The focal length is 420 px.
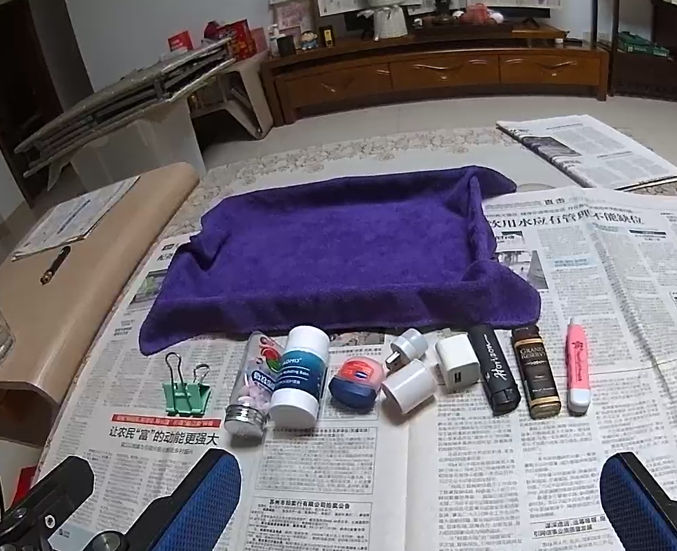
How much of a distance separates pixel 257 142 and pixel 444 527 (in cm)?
216.7

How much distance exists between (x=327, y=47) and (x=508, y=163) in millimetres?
1788

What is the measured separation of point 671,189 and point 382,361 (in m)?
0.45

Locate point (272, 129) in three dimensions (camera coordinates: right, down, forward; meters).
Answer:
(-0.388, -0.810, 2.244)

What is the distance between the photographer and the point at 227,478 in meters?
0.10

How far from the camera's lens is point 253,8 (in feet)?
7.17

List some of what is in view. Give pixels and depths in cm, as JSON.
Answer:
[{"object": "purple towel", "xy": [337, 248], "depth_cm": 45.7}]

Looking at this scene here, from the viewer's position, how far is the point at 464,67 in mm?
1915

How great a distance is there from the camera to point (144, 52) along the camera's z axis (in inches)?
93.06

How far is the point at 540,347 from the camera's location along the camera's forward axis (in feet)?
0.95

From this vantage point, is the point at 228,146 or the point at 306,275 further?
the point at 228,146

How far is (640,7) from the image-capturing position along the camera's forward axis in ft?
5.62

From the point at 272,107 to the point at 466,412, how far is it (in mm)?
2224

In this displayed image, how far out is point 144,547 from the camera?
6.5 cm

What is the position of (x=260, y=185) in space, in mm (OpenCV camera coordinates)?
(-125, -142, 652)

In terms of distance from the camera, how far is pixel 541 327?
315 mm

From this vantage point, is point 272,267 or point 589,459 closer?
point 589,459

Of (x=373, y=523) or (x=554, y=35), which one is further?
(x=554, y=35)
